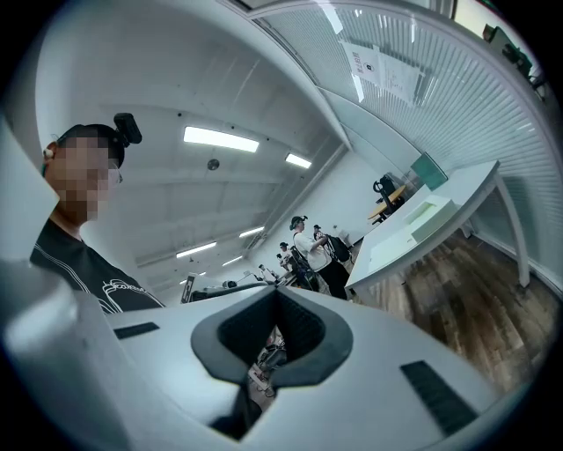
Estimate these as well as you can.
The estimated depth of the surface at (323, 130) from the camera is 394 cm.
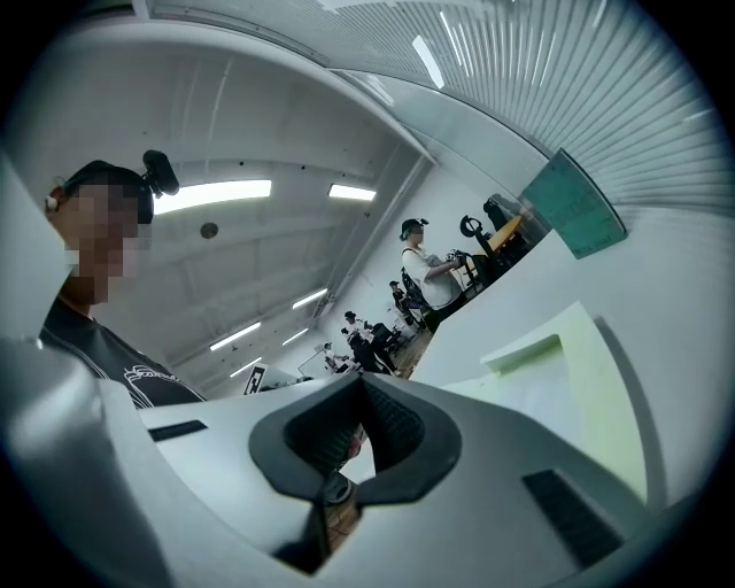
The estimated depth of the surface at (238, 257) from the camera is 309 cm.
